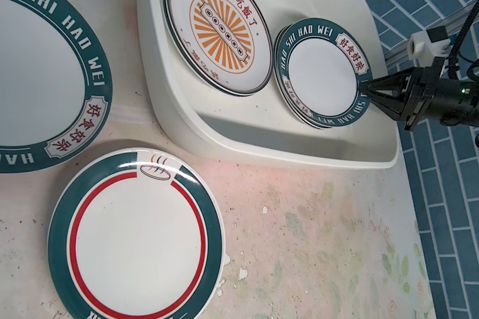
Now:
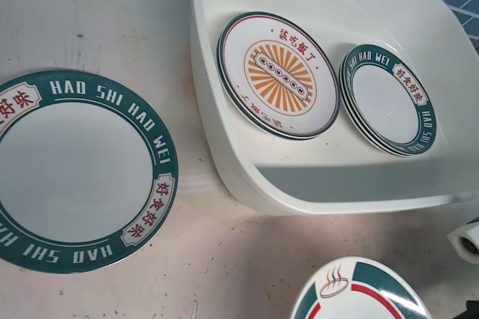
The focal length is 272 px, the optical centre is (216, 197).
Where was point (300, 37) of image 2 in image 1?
[245, 0]
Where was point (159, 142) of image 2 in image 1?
[94, 64]
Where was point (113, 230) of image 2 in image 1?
[36, 140]
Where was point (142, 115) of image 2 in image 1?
[78, 31]
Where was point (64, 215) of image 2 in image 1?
out of view
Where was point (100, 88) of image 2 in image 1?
out of view
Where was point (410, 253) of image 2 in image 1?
[310, 211]
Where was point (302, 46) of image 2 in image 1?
[247, 9]
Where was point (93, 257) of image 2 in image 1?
[11, 162]
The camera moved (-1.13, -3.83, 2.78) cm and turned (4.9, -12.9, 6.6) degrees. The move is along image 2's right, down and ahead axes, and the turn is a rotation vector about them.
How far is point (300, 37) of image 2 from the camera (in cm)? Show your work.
Match in image 1: (245, 0)
Lens distortion: small, but non-square pixels can throw off triangulation
Depth ~ 39.4 cm
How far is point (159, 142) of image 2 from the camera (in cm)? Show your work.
Match in image 1: (94, 64)
Lens distortion: small, but non-square pixels can throw off triangulation
Depth ~ 28.2 cm
